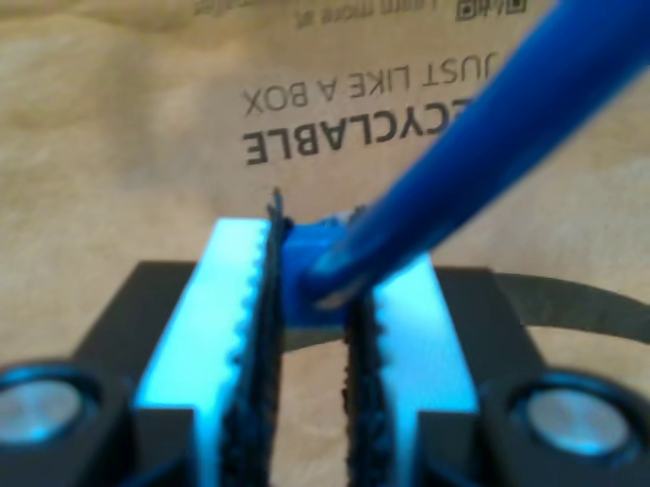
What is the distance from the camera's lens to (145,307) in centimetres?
8.6

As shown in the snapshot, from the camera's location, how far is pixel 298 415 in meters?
0.274

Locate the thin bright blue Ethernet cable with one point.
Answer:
(486, 142)

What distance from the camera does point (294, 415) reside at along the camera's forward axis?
0.898 ft

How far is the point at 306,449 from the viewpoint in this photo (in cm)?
28.0

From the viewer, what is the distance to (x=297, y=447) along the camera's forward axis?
0.919 feet

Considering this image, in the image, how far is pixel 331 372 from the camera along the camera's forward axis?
0.874ft

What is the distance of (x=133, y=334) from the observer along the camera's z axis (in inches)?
3.17

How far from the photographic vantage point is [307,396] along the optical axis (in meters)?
0.270
